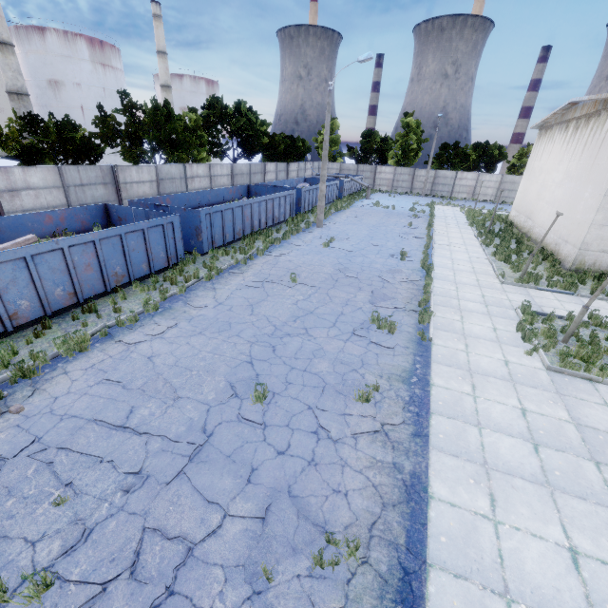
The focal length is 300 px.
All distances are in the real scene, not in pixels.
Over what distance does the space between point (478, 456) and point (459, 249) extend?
1641cm

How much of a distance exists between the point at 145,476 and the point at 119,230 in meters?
8.64

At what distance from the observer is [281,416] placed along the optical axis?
6.41 metres

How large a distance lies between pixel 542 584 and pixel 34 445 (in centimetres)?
826

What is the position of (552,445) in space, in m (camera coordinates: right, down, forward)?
(5.02, 2.85, 6.14)

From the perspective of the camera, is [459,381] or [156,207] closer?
[459,381]

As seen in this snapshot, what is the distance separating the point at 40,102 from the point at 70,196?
42.5 metres

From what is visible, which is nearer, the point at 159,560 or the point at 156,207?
the point at 159,560

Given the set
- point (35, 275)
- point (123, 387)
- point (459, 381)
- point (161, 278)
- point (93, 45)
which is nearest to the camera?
point (123, 387)

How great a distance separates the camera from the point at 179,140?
2219 cm

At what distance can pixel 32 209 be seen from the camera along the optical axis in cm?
1404

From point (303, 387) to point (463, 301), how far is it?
329 inches

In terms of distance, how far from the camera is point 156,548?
13.7 ft

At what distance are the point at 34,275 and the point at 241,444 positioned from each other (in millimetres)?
7746

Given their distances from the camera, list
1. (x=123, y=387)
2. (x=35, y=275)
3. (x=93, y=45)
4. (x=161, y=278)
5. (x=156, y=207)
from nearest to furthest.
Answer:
(x=123, y=387) < (x=35, y=275) < (x=161, y=278) < (x=156, y=207) < (x=93, y=45)

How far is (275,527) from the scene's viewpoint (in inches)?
173

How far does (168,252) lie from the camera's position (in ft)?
42.5

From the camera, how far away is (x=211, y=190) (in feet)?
69.5

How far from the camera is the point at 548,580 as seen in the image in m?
4.12

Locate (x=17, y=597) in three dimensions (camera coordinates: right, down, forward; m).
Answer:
(-3.47, 3.55, 3.68)

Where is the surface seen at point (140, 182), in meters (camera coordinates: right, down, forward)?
(-10.11, -7.47, 18.75)

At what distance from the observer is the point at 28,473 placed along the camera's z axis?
4945 mm

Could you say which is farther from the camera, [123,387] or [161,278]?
[161,278]
